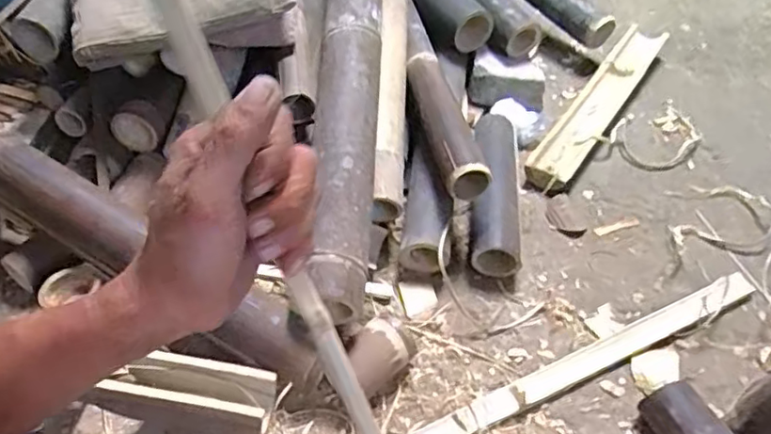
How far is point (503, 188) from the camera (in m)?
0.836
